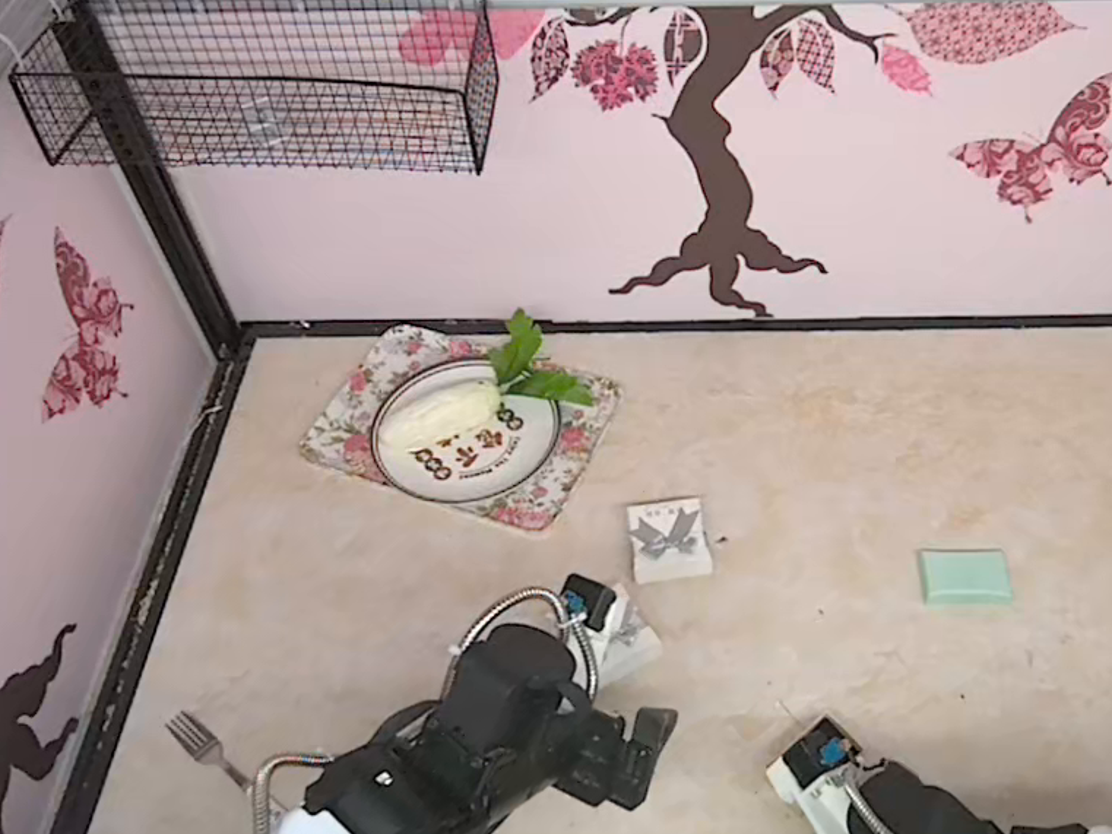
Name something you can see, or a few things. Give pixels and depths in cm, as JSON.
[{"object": "silver fork", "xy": [183, 726], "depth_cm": 91.4}, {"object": "floral round plate", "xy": [453, 434], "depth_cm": 110.8}, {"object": "floral square tray", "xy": [538, 501], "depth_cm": 107.2}, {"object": "green leaf sprig", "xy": [513, 364], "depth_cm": 115.1}, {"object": "black wire basket", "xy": [183, 54], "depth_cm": 96.6}]
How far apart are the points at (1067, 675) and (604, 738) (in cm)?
46.0
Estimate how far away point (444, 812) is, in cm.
58.3
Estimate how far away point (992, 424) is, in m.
1.145
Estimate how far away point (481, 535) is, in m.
1.053
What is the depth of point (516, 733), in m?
0.621
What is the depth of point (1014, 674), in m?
0.953
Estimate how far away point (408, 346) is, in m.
1.208
